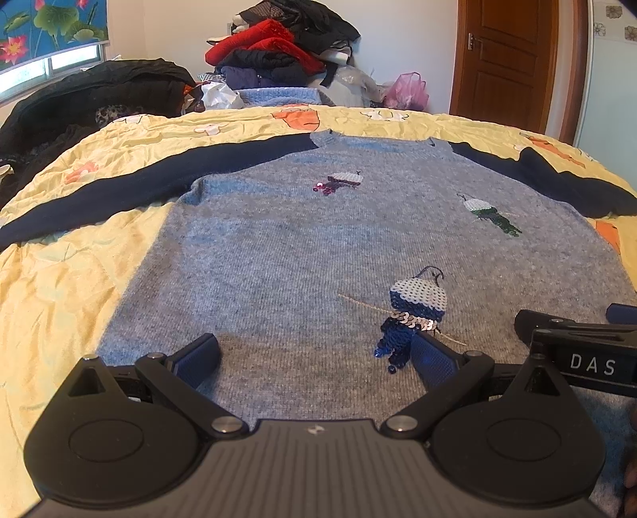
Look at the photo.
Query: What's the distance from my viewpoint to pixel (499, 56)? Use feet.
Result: 5.1 feet
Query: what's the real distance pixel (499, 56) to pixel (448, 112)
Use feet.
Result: 2.3 feet
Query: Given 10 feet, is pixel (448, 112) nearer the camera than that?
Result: yes
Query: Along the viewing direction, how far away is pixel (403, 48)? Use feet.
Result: 5.7 feet
